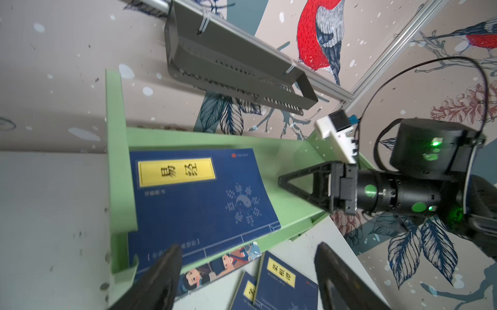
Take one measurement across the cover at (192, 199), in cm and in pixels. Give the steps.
Physical span ~ 12.9 cm
Endpoints: (179, 150), (208, 256)
Span in the image = sqrt((208 - 179)**2 + (256 - 150)**2) = 110 px
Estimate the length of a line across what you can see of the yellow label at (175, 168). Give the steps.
Physical span ~ 3.0 cm
Endpoints: (175, 159), (177, 183)
Span in the image = sqrt((177 - 175)**2 + (183 - 159)**2) = 24 px
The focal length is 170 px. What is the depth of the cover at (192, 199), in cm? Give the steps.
Distance from the camera = focal length * physical span / span in the image = 170 * 12.9 / 110 = 19.9 cm
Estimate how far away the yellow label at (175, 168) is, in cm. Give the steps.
Distance from the camera = focal length * physical span / span in the image = 170 * 3.0 / 24 = 21.2 cm
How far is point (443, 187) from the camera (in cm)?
22.1
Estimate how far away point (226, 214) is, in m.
0.224
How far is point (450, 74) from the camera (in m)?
0.574
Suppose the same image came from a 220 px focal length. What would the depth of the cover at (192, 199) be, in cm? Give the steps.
Distance from the camera = focal length * physical span / span in the image = 220 * 12.9 / 110 = 25.8 cm
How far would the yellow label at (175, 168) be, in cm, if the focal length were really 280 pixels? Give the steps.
Distance from the camera = focal length * physical span / span in the image = 280 * 3.0 / 24 = 35.0 cm
